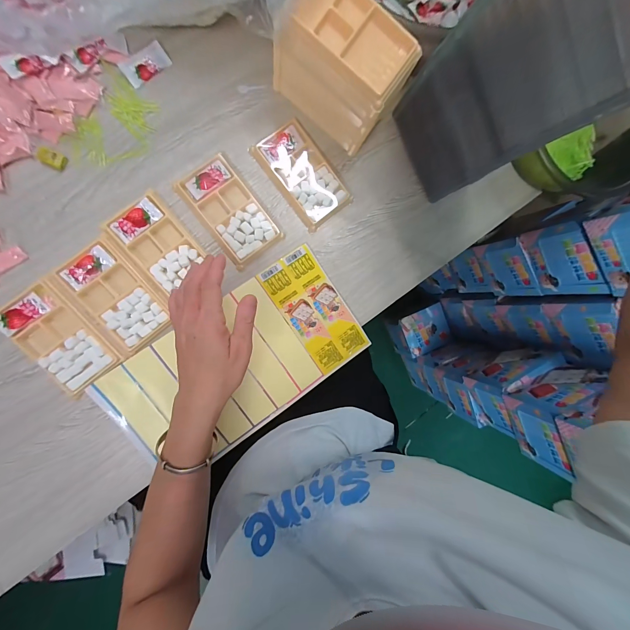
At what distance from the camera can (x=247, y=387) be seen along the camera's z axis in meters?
0.392

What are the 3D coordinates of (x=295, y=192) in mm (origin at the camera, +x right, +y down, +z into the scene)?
(-26, -166, 395)

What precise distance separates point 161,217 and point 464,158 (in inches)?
15.01

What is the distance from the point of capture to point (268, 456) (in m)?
0.370

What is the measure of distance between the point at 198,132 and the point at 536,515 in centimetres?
50.9

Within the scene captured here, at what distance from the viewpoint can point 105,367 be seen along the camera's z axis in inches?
14.06

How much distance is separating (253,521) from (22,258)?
39.9cm

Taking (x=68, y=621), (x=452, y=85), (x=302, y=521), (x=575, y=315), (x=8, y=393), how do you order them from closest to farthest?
(x=302, y=521) < (x=452, y=85) < (x=8, y=393) < (x=575, y=315) < (x=68, y=621)

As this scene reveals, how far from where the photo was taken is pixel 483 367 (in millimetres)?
712

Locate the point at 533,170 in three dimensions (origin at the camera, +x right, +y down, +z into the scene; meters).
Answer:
(0.322, -0.212, 0.422)

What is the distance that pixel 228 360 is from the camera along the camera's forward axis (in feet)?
0.909

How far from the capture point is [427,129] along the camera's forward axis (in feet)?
1.233

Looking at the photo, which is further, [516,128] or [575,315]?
[575,315]

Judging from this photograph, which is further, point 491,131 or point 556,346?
point 556,346

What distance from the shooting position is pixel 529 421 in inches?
21.95

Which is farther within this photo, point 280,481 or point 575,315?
point 575,315

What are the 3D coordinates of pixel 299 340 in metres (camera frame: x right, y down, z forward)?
(-0.021, 0.037, 0.406)

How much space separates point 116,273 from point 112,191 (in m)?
0.106

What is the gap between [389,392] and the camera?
112.8cm

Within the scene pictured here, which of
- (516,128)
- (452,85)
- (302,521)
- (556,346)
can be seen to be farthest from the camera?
(556,346)

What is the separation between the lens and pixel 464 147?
0.340 metres

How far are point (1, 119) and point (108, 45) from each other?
0.153 m

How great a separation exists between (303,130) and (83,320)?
0.375 meters
